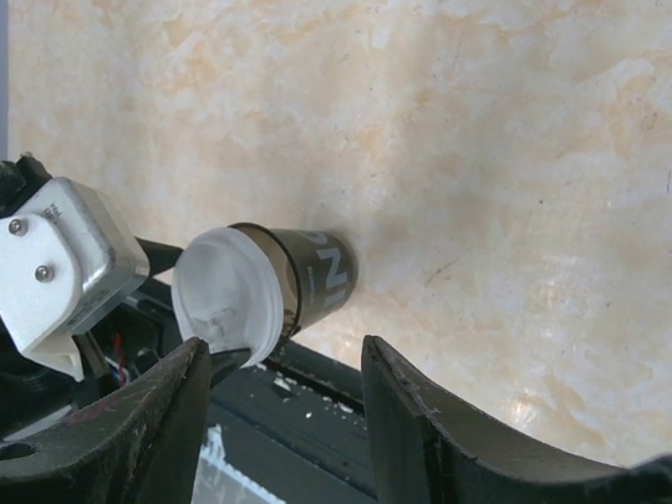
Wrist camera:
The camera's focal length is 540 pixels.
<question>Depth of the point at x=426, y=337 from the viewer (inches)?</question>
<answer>The point at x=426, y=337 has a depth from the camera of 15.4 in.</answer>
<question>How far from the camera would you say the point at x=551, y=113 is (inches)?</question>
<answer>The range from the camera to the point at x=551, y=113 is 13.1 in.</answer>
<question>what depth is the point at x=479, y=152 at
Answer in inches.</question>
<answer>The range from the camera to the point at x=479, y=152 is 14.1 in.</answer>
